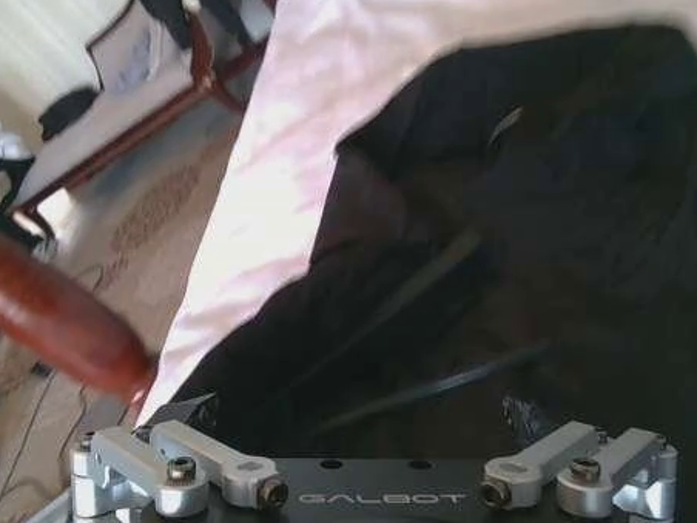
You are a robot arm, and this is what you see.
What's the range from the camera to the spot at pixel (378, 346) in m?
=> 0.348 m
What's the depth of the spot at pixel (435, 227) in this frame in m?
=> 0.395 m
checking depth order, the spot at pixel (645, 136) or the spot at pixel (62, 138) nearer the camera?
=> the spot at pixel (645, 136)
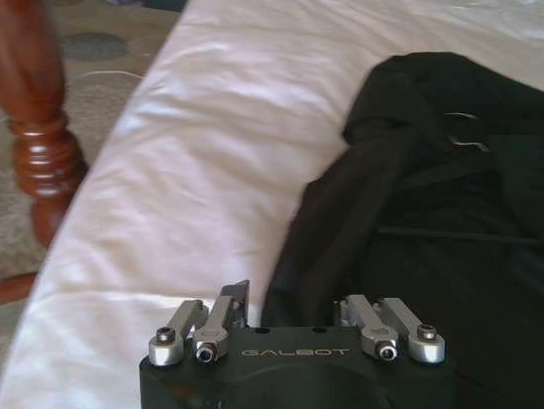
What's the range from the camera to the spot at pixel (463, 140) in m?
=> 0.426 m
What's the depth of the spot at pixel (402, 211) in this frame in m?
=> 0.338 m
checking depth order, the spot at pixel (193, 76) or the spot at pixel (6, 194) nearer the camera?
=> the spot at pixel (193, 76)
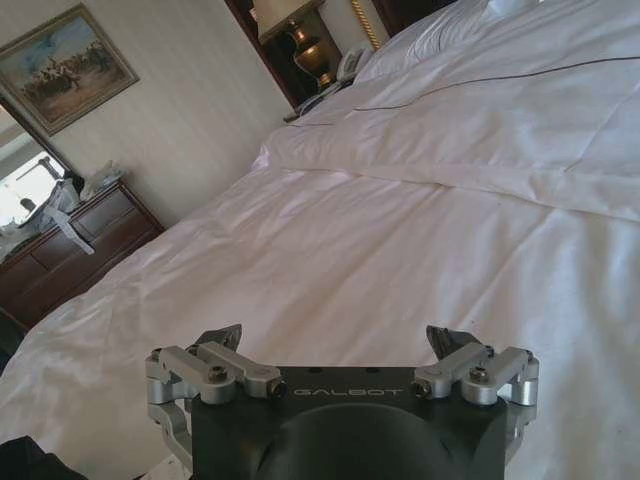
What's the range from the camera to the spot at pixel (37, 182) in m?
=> 2.916 m
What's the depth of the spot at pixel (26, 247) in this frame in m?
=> 2.602 m
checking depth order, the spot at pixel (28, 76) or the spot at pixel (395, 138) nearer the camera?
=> the spot at pixel (395, 138)
